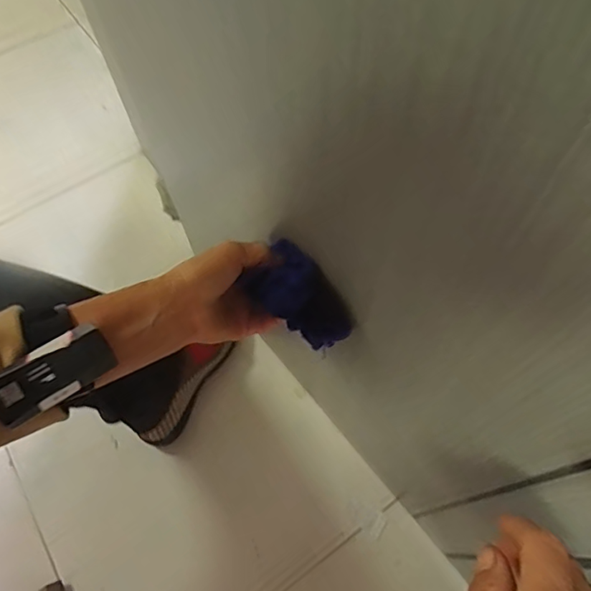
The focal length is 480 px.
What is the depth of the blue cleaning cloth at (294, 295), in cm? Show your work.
Edge pixels: (261, 264), (347, 337)
True span ≈ 9.3 cm
Apparent span = √((347 − 261)² + (337 − 264)²) = 113 px
Depth = focal length × true span / apparent span = 480 × 9.3 / 113 = 39.5 cm
